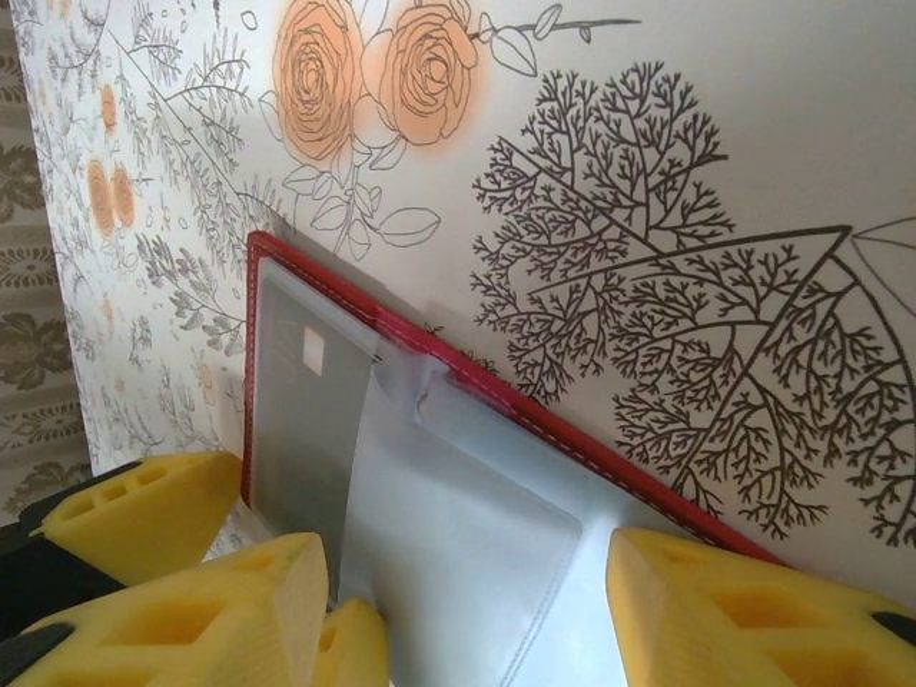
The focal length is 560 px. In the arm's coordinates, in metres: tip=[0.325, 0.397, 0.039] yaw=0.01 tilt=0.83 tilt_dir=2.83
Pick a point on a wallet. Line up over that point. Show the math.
Wallet: at (465, 511)
Where the gripper would land: (539, 515)
Offset right in the image ≈ -0.018 m
Offset up in the image ≈ -0.005 m
Image right, in the arm's axes = (cos(yaw), sin(yaw)) = (cos(0.01), sin(0.01)) = (1.000, 0.010)
Image up, in the arm's axes = (-sin(yaw), cos(yaw)) = (-0.010, 1.000)
Move = offset right * image right + offset up * image up = -0.018 * (1.000, 0.010) + (-0.005) * (-0.010, 1.000) = (-0.018, -0.005) m
Goal = tip + move = (0.325, 0.397) + (-0.018, -0.005) = (0.307, 0.392) m
Length of the move = sqrt((-0.018)^2 + (-0.005)^2) = 0.019 m
Already lined up (within 0.02 m)? 0.019 < 0.02, so yes
